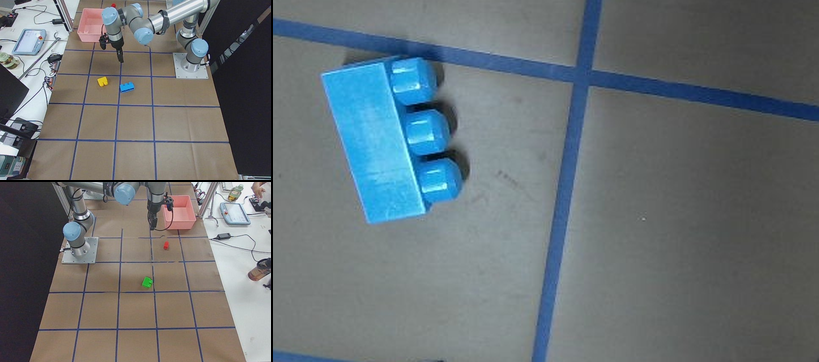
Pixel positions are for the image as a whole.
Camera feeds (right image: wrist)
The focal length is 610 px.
Q: How wide does the blue block at column 395, row 141 measure?
A: 6.3 centimeters
Q: Longest side of the blue block at column 395, row 141 — how long?
A: 9.6 centimeters
Q: Say the depth of the blue block at column 395, row 141.
A: 35.5 centimeters
